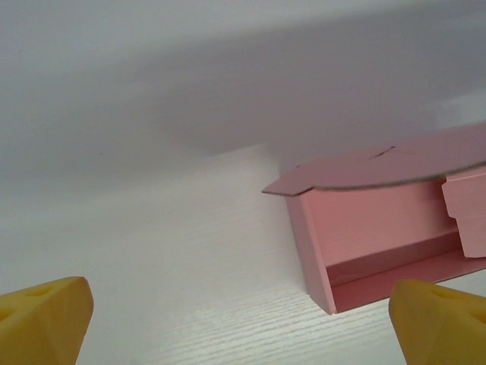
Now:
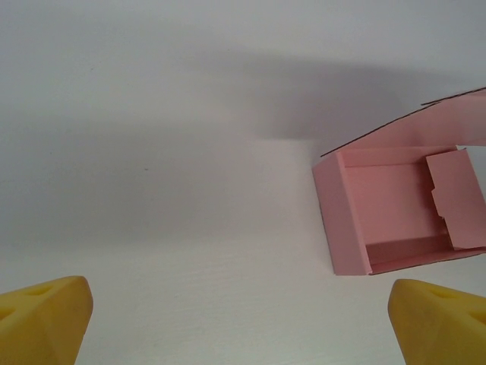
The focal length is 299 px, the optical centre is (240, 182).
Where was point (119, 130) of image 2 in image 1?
[63, 110]
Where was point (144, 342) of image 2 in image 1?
[126, 316]
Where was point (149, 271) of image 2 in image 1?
[120, 252]
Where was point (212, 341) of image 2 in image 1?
[191, 309]
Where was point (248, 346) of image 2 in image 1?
[228, 311]
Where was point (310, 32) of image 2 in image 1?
out of view
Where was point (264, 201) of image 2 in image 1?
[236, 163]
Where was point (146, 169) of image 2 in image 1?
[99, 149]
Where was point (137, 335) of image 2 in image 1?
[118, 311]
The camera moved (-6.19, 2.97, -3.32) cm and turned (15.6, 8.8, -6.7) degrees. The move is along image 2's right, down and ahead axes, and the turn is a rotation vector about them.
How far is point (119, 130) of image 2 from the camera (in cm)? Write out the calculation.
In image 1: (63, 110)
Lens distortion: small
Corrected for the turn = (63, 110) rotated by (-15.6, -8.8, 6.7) degrees = (9, 165)
Disparity in x = 9 - 119 = -110 px
Pixels from centre = 9 - 240 = -231 px
Depth = (focal length * move right - pixels from centre * move ahead) / disparity = (299 * (-6.19) - (-231) * (-3.32)) / (-110) = (-1850.81 - 766.92) / (-110) = -2617.73 / (-110) = 23.8 cm
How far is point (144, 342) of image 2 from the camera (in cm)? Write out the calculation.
In image 1: (126, 316)
Lens distortion: small
Corrected for the turn = (126, 316) rotated by (-15.6, -8.8, 6.7) degrees = (16, 427)
Disparity in x = 16 - 144 = -128 px
Pixels from centre = 16 - 240 = -224 px
Depth = (focal length * move right - pixels from centre * move ahead) / disparity = (299 * (-6.19) - (-224) * (-3.32)) / (-128) = (-1850.81 - 743.68) / (-128) = -2594.49 / (-128) = 20.3 cm
